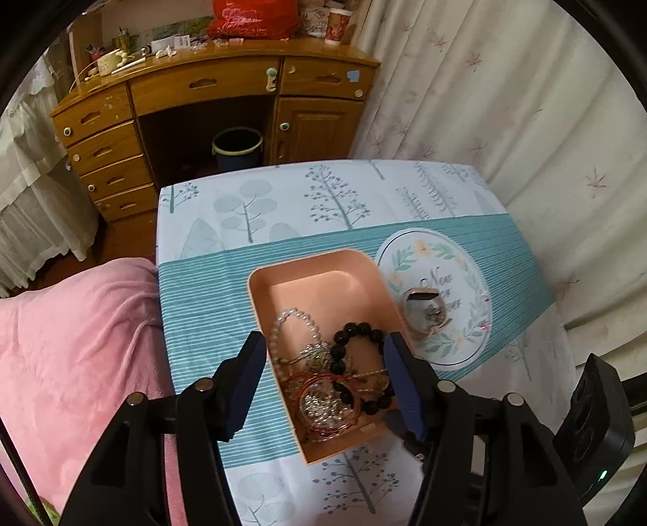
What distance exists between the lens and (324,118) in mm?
809

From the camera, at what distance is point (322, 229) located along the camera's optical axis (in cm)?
31.1

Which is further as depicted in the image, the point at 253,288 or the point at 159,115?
the point at 159,115

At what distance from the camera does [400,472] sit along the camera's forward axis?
19.6 centimetres

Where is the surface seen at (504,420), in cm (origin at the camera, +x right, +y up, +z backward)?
(5.8, -4.6, -5.3)

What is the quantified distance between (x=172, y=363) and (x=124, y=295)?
0.251m

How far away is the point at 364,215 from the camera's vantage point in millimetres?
336

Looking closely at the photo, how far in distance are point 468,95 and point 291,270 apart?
0.651m

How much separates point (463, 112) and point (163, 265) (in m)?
0.744

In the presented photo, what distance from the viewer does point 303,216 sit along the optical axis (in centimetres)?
31.4

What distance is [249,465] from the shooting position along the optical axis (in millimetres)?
178

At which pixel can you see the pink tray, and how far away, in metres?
(324, 278), 0.277 metres

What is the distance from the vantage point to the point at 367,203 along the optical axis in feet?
1.142

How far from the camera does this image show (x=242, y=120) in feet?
3.287

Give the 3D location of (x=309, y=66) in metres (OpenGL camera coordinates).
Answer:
(-0.039, 0.668, -0.596)

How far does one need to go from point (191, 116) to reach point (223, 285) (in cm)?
108.4

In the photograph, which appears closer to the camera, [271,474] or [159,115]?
[271,474]
